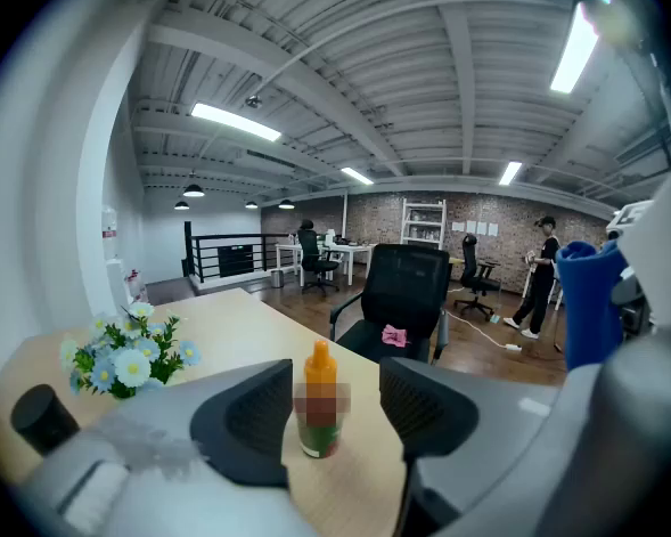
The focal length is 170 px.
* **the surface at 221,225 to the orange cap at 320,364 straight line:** 645 cm.
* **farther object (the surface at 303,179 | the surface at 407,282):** The surface at 303,179.
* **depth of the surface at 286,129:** 260 cm.
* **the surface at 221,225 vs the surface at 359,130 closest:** The surface at 359,130.
